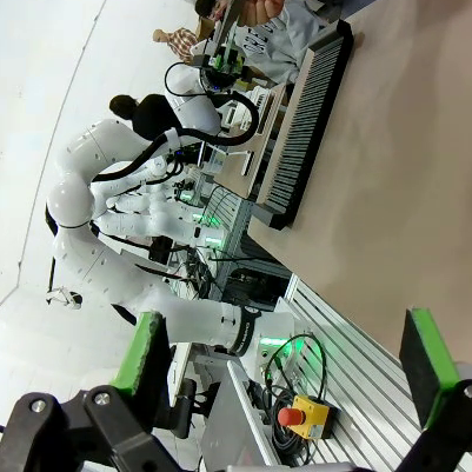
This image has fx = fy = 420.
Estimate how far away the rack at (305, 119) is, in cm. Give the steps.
True size ≈ 47.7 cm
Opposite edges: (269, 227), (339, 22)
Size in pixels = sqrt((339 - 269)^2 + (227 - 22)^2) = 217 px
Distance from the camera = focal length * true size / size in pixels = 420 * 47.7 / 217 = 92.3 cm
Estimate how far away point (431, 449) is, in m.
0.079
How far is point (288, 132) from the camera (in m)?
1.047
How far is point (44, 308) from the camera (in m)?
4.598
